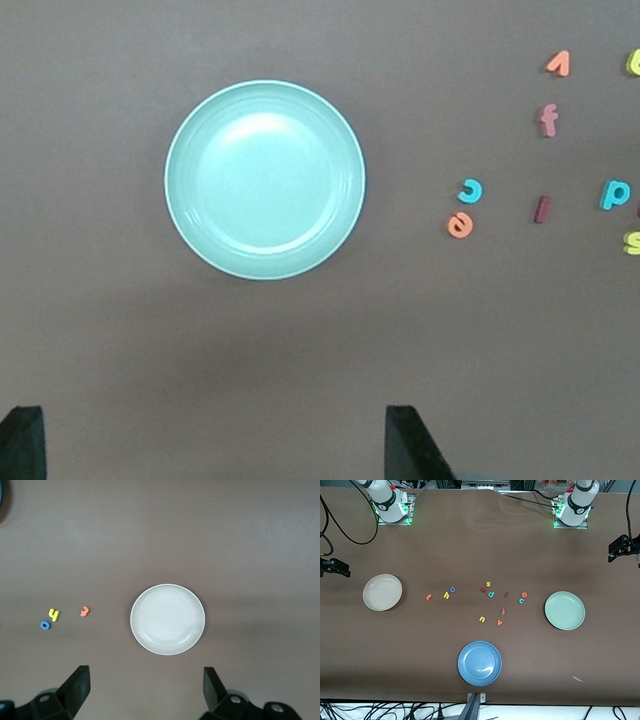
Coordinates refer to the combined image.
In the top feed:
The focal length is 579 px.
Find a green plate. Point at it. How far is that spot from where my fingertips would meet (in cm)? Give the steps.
Where the fingertips would meet: at (217, 419), depth: about 16.4 cm
Green plate: at (264, 179), depth: about 58.8 cm
Ahead = object depth - fingertip depth = 58.8 - 16.4 = 42.4 cm
Right of the fingertips: about 2.1 cm
Down from the fingertips: about -8.5 cm
Distance = sqrt(ahead^2 + right^2 + down^2) = sqrt(42.4^2 + 2.1^2 + (-8.5)^2) = 43.3 cm
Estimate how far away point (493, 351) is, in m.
0.617
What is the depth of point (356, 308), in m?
0.609
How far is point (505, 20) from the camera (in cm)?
58.1
